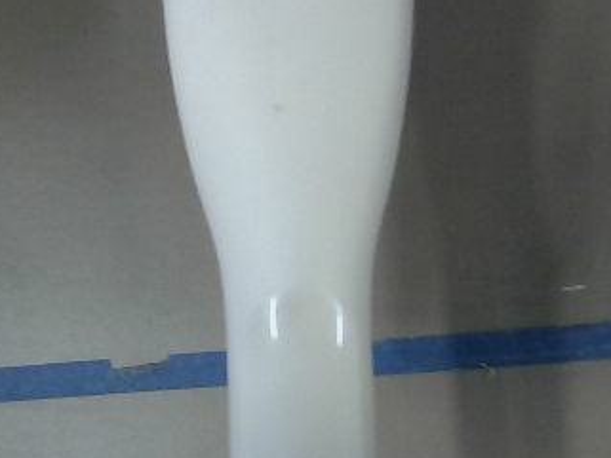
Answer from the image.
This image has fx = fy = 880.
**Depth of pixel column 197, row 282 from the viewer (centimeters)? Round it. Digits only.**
23

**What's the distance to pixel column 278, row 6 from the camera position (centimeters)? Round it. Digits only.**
14

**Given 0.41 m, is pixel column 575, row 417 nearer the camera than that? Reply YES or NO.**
YES.

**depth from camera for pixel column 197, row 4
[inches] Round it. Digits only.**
6

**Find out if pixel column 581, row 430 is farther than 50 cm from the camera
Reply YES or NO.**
NO.

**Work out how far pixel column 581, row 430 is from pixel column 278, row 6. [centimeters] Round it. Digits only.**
15

